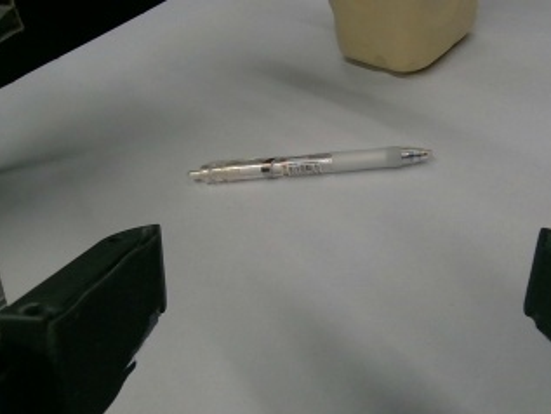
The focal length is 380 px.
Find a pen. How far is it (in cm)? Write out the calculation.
Location: (312, 162)
Opposite edges: (190, 174), (430, 154)
Apparent size = √((430 - 190)² + (174 - 154)²) = 241 px
Actual size ≈ 14.6 cm
Distance from the camera = focal length · actual size / apparent size = 380 · 14.6 / 241 = 23.0 cm
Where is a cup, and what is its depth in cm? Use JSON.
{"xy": [402, 30], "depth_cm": 23.3}
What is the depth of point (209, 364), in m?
0.164
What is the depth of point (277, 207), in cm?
21.3
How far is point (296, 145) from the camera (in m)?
0.242
